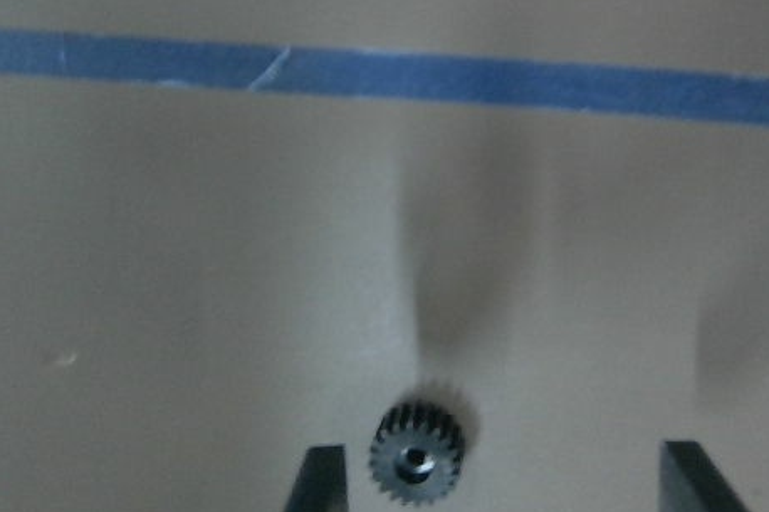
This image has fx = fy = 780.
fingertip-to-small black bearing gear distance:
26 millimeters.
